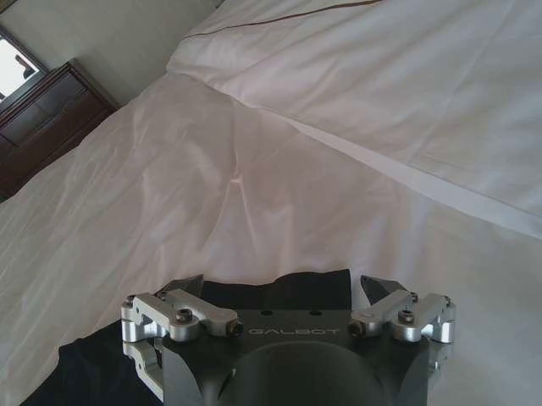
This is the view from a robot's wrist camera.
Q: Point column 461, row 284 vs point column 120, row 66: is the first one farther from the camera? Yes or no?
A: no
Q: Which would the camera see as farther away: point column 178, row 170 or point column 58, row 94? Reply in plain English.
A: Point column 58, row 94 is further away.
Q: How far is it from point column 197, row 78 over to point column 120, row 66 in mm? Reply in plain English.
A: It comes to 2451 mm.
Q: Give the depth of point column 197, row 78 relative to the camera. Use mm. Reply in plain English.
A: Estimated at 980 mm.
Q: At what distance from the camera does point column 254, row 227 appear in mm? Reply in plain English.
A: I'd say 360 mm.
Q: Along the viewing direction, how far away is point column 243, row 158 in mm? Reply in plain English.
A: Its depth is about 511 mm.
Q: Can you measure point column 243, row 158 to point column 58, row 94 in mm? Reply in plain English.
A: Estimated: 2642 mm.
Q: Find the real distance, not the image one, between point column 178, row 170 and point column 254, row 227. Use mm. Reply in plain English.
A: That's roughly 293 mm.
